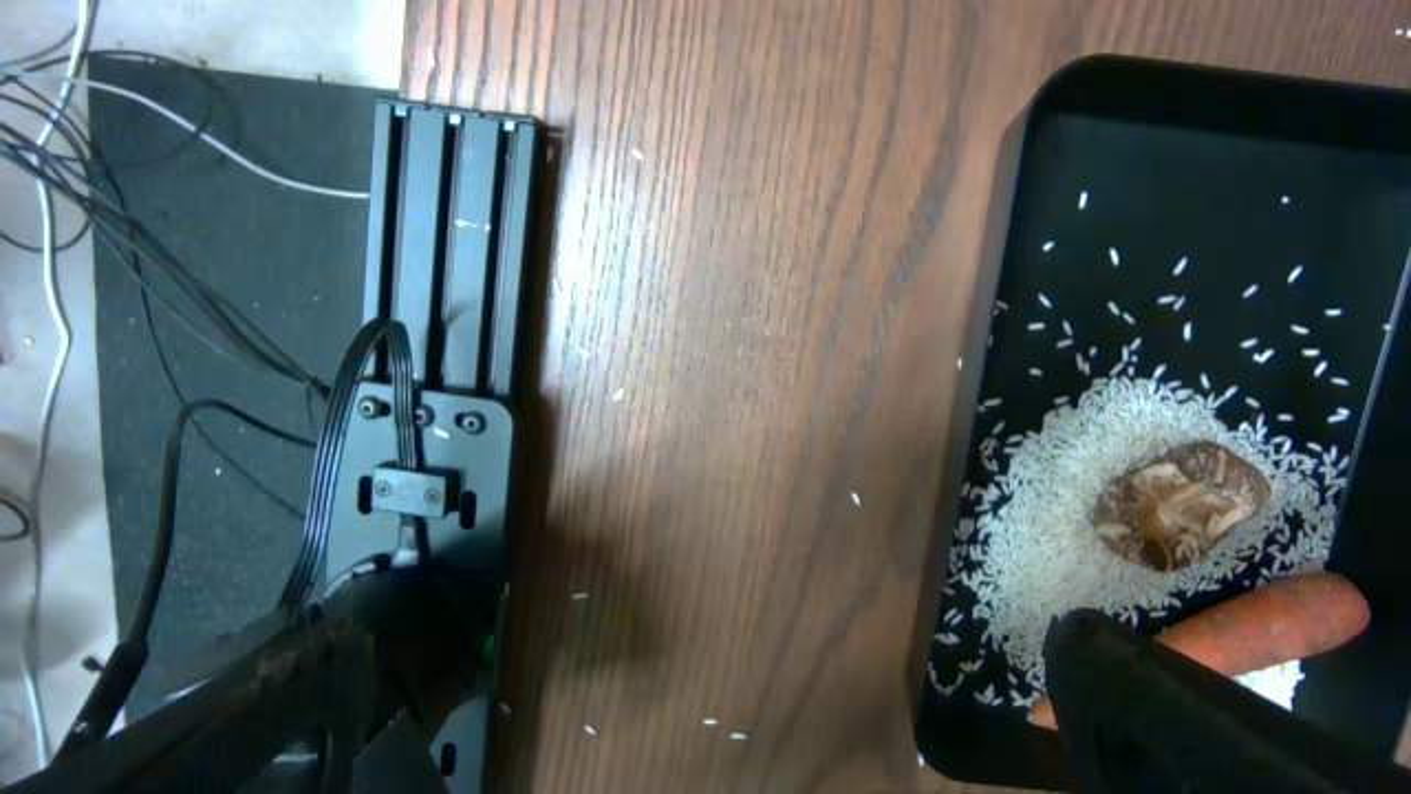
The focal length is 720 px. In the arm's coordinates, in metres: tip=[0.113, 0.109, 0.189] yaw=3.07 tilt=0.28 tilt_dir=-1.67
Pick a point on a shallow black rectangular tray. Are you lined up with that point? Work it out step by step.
Shallow black rectangular tray: pixel (1242, 168)
Spot straight below the gripper: (706, 394)
Offset right in the picture ≈ 0.205 m
Offset up in the picture ≈ 0.091 m
Picture right, in the arm's axes = (cos(yaw), sin(yaw)) = (cos(3.07), sin(3.07)) = (-0.997, 0.072)
Picture up, in the arm's axes = (-sin(yaw), cos(yaw)) = (-0.072, -0.997)
Move = offset right × picture right + offset up × picture up = 0.205 × (-0.997, 0.072) + 0.091 × (-0.072, -0.997) = (-0.211, -0.076) m
Goal = tip + move = (0.113, 0.109) + (-0.211, -0.076) = (-0.098, 0.033) m
Distance to move = √((-0.211)² + (-0.076)²) = 0.224 m
Lined up (within 0.02 m)? 0.224 ≥ 0.02, so no
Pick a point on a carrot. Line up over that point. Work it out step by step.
Carrot: pixel (1301, 616)
Spot straight below the gripper: (706, 394)
Offset right in the picture ≈ 0.233 m
Offset up in the picture ≈ -0.081 m
Picture right, in the arm's axes = (cos(yaw), sin(yaw)) = (cos(3.07), sin(3.07)) = (-0.997, 0.072)
Picture up, in the arm's axes = (-sin(yaw), cos(yaw)) = (-0.072, -0.997)
Move = offset right × picture right + offset up × picture up = 0.233 × (-0.997, 0.072) + (-0.081) × (-0.072, -0.997) = (-0.226, 0.098) m
Goal = tip + move = (0.113, 0.109) + (-0.226, 0.098) = (-0.113, 0.207) m
Distance to move = √((-0.226)² + 0.098²) = 0.246 m
Lined up already (within 0.02 m)? 0.246 ≥ 0.02, so no
